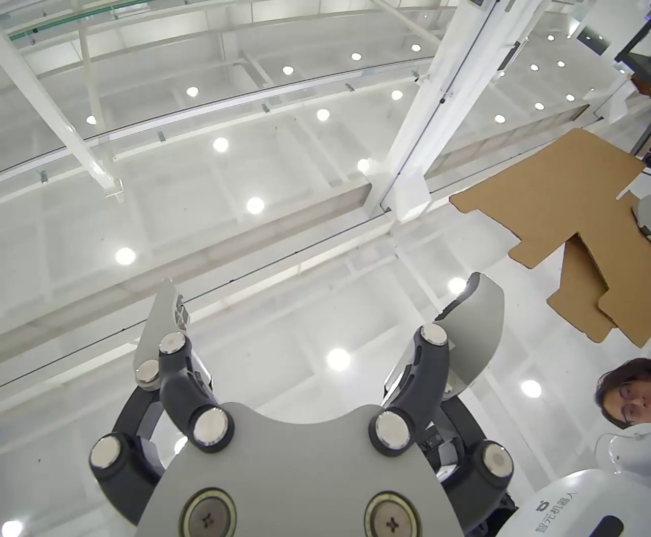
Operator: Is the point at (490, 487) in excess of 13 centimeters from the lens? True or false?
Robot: False
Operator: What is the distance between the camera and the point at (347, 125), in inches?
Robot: It's about 171.6 inches away.
